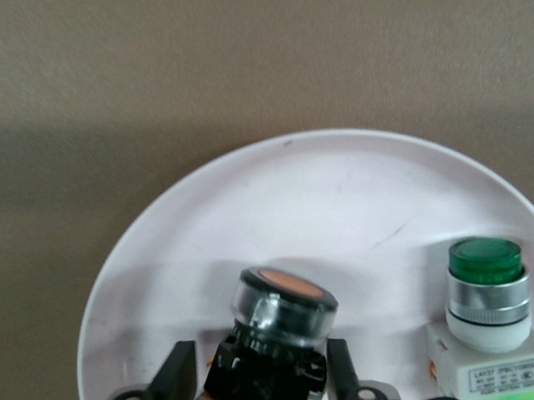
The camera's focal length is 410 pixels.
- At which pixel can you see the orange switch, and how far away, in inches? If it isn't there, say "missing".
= (281, 304), 5.3 inches
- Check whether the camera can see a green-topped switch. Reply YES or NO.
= YES
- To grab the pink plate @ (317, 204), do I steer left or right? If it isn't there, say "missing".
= right
